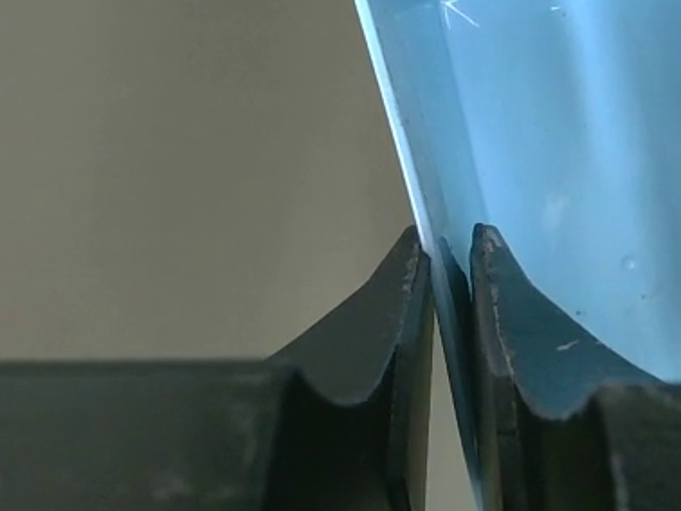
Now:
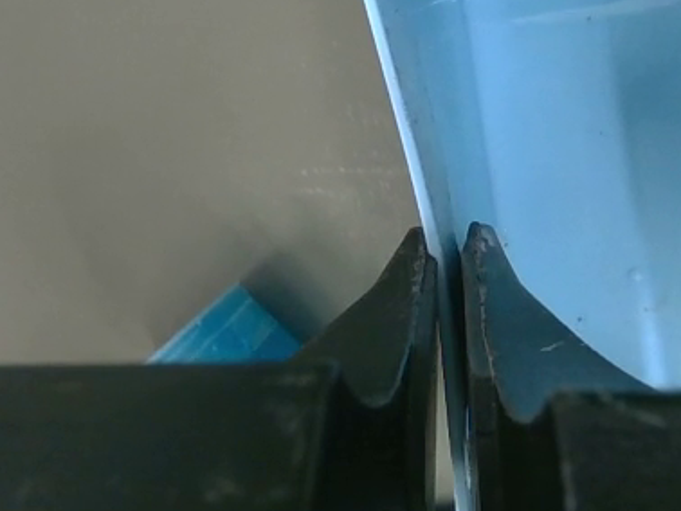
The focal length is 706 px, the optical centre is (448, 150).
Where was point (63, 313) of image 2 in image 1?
out of view
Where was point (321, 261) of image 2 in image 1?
out of view
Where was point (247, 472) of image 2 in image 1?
on the gripper
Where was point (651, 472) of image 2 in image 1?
on the gripper
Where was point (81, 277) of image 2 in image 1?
out of view
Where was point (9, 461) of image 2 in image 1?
on the gripper
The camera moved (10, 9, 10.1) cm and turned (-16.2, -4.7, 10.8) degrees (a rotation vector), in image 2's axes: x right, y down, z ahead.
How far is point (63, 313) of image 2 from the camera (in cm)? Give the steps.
In image 1: out of view, so can't triangulate
Estimated depth ≈ 24.8 cm
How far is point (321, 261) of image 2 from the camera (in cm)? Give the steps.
In image 1: out of view, so can't triangulate
Estimated depth ≈ 21.9 cm
